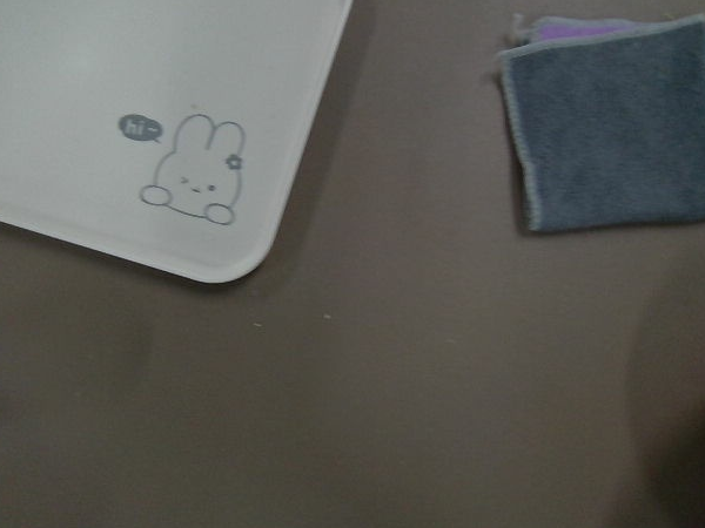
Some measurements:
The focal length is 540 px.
the point at (x=132, y=363) distance from lens - 32.8cm
measured depth of the point at (x=295, y=332) - 32.7cm
camera-to-point at (x=423, y=218) distance - 33.1cm
camera depth of the point at (x=37, y=417) - 32.7cm
